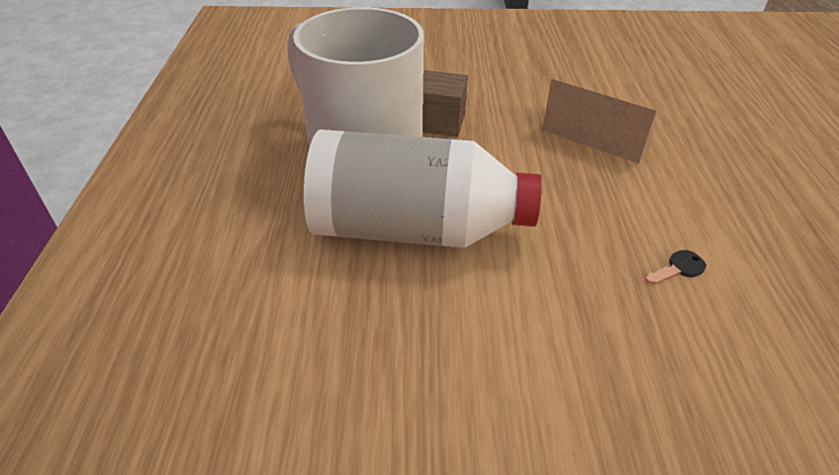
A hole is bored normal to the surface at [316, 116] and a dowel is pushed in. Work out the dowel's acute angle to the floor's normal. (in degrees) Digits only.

90

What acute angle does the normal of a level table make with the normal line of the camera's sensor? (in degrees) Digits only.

46

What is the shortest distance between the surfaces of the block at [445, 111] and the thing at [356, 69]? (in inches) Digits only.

0.2

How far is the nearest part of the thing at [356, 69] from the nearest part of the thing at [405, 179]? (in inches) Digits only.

0.2

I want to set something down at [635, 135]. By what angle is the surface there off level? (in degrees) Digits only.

90

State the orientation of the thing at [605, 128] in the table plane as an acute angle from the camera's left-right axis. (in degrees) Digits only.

34

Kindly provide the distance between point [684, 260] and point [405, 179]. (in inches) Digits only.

6.6

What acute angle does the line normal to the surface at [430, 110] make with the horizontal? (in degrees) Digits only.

0

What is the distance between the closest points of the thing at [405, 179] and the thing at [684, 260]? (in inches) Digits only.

2.7

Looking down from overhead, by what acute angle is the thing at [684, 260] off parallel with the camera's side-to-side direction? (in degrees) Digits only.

26

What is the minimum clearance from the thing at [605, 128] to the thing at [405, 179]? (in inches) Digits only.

3.9

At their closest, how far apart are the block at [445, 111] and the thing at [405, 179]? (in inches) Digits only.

2.9

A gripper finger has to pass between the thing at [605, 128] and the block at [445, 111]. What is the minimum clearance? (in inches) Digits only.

2.4

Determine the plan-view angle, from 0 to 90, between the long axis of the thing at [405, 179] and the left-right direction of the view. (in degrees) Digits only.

7

